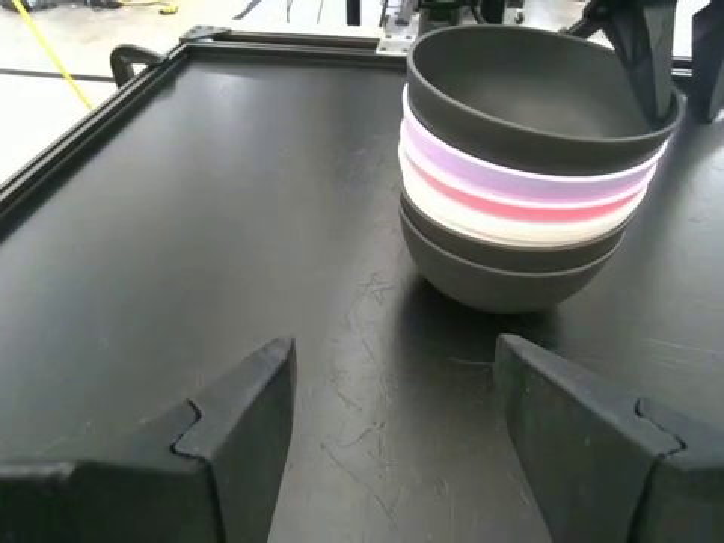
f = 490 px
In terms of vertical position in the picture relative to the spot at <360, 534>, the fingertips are further up.
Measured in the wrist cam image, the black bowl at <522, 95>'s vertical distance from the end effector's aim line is 5.8cm up.
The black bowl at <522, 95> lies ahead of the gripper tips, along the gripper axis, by 26.6cm.
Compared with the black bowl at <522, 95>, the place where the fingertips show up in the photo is lower.
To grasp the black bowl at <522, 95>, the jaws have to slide right.
